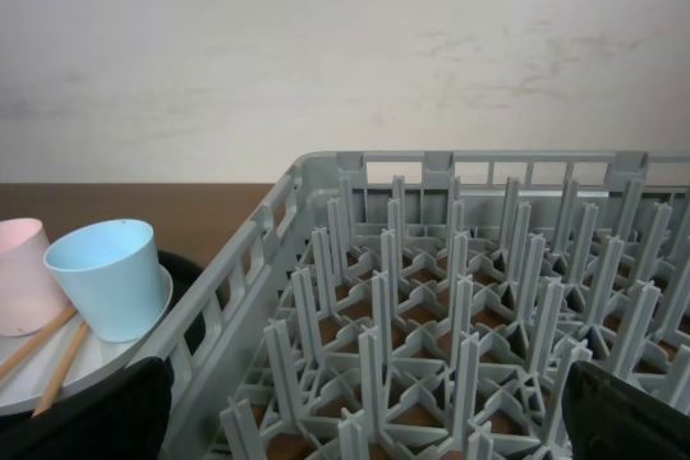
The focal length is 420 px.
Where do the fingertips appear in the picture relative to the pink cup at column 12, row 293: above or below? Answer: Below
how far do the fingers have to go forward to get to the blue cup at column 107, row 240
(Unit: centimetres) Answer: Around 24.2 cm
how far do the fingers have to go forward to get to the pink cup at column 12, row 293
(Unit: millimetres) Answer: Around 207 mm
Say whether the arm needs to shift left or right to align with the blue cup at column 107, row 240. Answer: Left
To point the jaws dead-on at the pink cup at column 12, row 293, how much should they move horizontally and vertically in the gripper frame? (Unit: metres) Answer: 0.287 m left and 0.114 m down
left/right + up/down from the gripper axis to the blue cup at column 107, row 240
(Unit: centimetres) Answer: 22.0 cm left and 8.4 cm down
